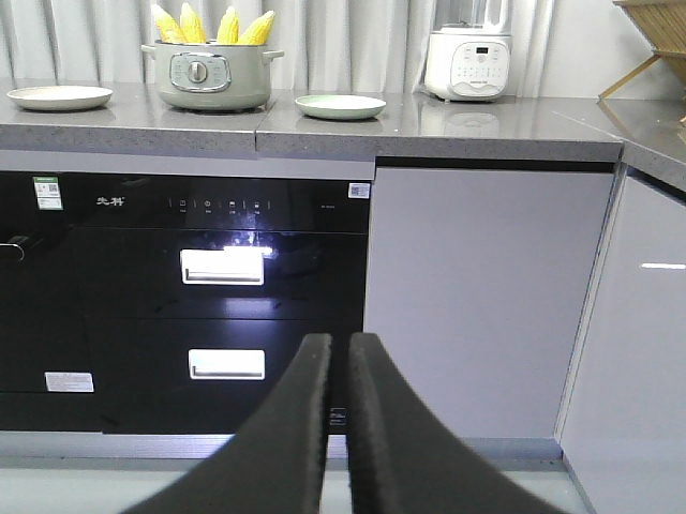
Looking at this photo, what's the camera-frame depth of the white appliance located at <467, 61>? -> It's roughly 132.2 cm from the lens.
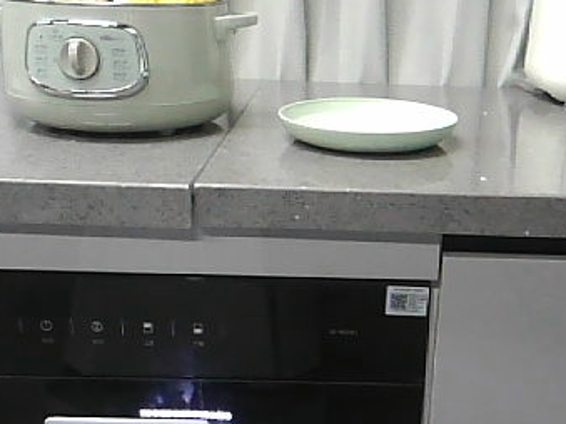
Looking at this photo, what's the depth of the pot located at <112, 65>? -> It's roughly 82.1 cm from the lens.
